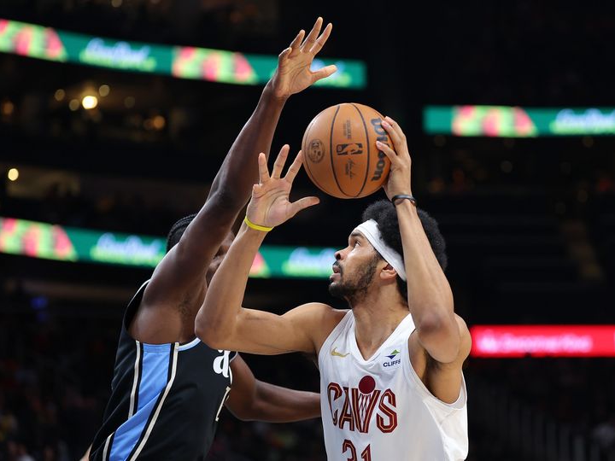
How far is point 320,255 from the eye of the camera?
24936 millimetres

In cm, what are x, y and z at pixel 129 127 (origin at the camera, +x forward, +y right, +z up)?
(2850, -525, 303)

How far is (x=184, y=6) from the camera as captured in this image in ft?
98.3

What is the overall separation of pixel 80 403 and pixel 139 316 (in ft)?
34.0

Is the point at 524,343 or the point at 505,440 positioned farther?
the point at 524,343

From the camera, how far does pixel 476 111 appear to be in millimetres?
29255

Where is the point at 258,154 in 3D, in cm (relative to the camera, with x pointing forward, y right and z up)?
(406, -21, 32)

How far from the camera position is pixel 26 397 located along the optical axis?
47.0 ft

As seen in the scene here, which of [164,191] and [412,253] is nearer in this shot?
[412,253]

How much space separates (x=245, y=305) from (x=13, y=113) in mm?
8347

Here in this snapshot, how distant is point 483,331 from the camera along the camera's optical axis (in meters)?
24.0

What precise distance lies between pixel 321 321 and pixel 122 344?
2.92ft

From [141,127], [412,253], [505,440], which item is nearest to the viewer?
[412,253]

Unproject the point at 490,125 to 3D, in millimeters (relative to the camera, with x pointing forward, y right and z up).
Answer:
(29393, 5582, 3188)

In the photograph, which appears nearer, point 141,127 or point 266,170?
point 266,170

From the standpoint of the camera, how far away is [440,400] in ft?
12.4

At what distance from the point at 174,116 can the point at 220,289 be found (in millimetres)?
27278

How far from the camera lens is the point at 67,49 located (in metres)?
24.3

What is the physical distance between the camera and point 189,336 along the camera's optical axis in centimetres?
425

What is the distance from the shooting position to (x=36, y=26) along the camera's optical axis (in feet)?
78.0

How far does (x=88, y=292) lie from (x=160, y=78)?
21.5 ft

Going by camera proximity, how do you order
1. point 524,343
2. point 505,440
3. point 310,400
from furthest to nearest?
point 524,343, point 505,440, point 310,400

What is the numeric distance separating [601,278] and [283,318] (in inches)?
980
